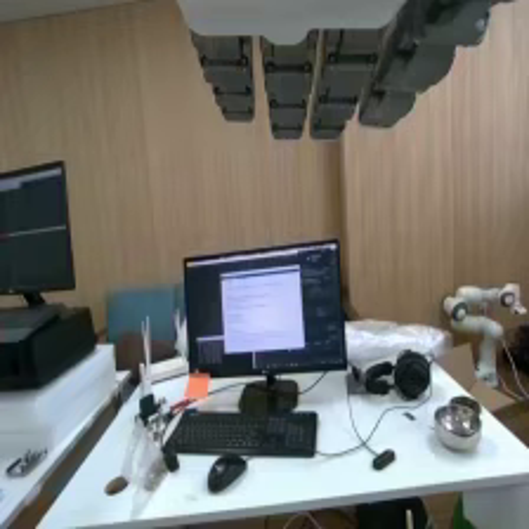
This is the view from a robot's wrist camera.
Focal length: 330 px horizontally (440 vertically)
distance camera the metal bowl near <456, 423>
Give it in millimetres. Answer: 839 mm
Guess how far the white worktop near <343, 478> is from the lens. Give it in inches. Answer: 30.9 in
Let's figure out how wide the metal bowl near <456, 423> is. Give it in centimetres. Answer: 10.3 cm
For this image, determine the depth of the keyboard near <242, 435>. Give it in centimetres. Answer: 94.9 cm
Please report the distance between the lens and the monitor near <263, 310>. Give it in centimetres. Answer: 110.6 cm
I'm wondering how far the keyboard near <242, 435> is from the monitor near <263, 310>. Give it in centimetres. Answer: 31.0 cm
